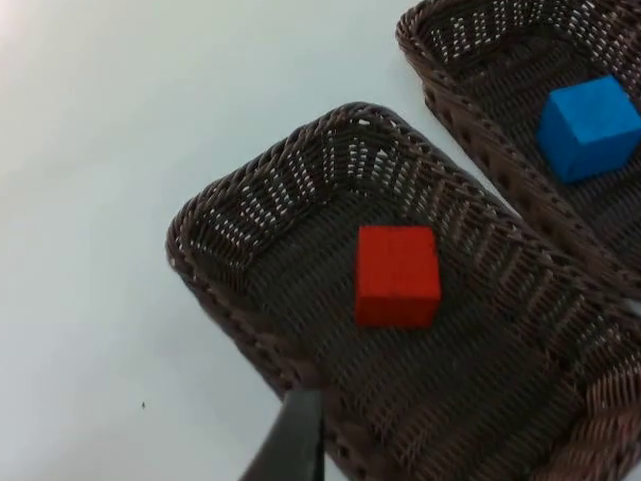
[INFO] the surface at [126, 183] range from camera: 51 centimetres
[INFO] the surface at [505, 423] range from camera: 40 centimetres
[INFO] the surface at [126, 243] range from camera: 49 centimetres
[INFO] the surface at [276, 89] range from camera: 57 centimetres
